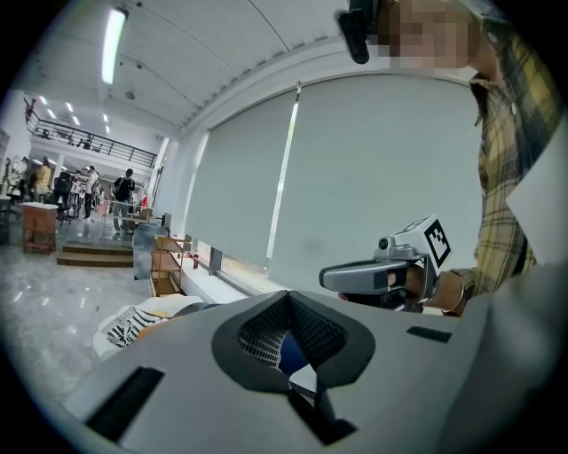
Which is the more faraway one, pixel (268, 199) or pixel (234, 135)?
Pixel (234, 135).
Pixel (254, 155) is how far from the camera?
Approximately 46.9 inches.
What's the depth of pixel (280, 231) in this frame?
Approximately 37.7 inches.
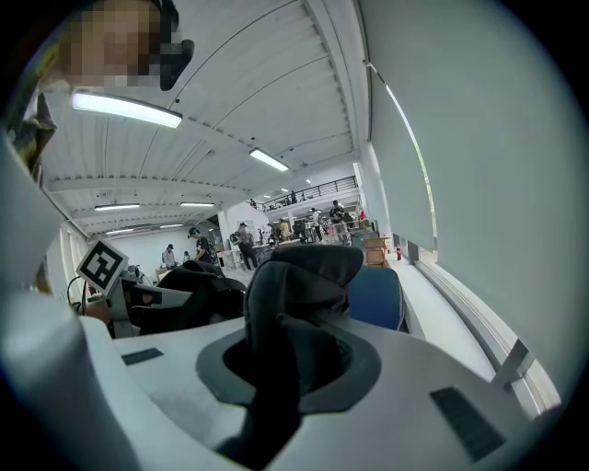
Which is the more faraway one, pixel (376, 189) or pixel (225, 181)?
Pixel (225, 181).
Pixel (205, 245) is how far from the camera?
Approximately 106.3 inches.
What's the depth of pixel (236, 158) in this frame?
Approximately 102.0 inches.
